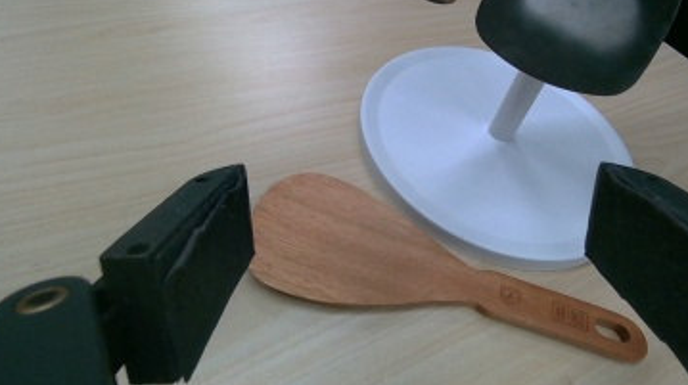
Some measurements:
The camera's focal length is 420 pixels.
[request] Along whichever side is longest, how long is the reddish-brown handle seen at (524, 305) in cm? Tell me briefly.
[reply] From one end to the other, the reddish-brown handle seen at (524, 305) is roughly 10.4 cm.
